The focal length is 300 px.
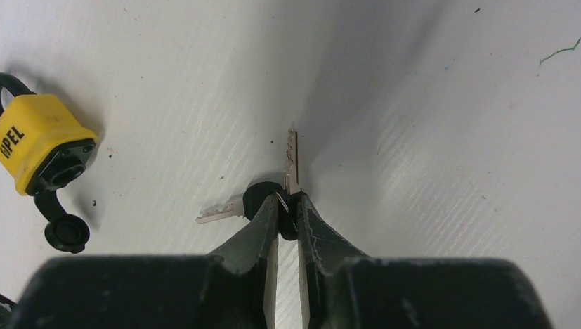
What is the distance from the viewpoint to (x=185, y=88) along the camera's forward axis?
162 millimetres

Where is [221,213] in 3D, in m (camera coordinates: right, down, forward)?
(-0.040, 0.028, 0.177)

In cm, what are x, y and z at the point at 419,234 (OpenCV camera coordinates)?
(6.9, 3.8, 16.2)

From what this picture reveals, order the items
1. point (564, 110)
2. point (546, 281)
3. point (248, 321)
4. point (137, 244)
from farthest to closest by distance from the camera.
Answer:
point (137, 244)
point (546, 281)
point (564, 110)
point (248, 321)

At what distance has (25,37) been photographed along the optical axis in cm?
16.9

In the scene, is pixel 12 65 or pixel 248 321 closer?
pixel 248 321

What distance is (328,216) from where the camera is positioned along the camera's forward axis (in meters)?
0.17

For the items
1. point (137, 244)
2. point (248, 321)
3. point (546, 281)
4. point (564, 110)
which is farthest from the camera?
point (137, 244)

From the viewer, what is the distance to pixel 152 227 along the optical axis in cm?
18.7

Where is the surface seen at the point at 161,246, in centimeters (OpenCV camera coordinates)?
(-8.1, 5.1, 18.9)

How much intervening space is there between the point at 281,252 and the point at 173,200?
71 millimetres

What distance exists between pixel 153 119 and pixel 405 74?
0.443ft

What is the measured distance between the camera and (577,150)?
14.1 centimetres

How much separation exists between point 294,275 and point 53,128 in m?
0.15

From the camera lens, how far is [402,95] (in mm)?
147

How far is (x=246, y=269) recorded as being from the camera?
0.06 m

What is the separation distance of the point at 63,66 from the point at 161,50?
61 mm

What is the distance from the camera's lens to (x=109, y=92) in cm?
16.9

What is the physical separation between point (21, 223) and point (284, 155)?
0.612ft

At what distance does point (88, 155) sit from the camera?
0.17 meters

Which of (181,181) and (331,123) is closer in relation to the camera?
(331,123)

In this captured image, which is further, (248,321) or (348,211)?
(348,211)

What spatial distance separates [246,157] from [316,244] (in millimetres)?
90
